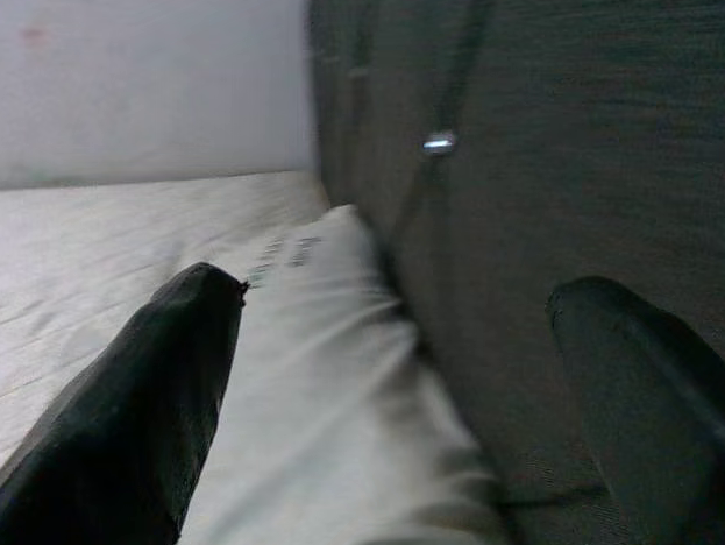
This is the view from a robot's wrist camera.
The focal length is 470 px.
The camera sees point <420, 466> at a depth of 0.245 m.
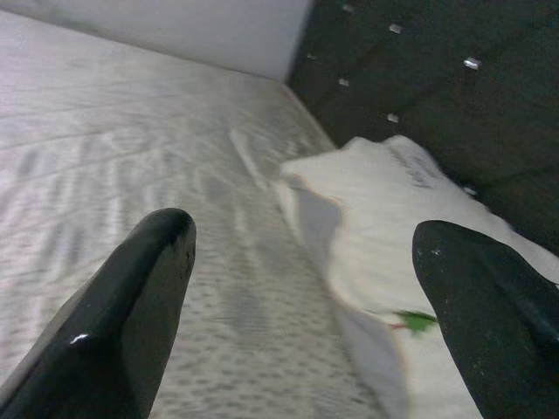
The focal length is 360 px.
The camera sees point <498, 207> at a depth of 0.584 m.
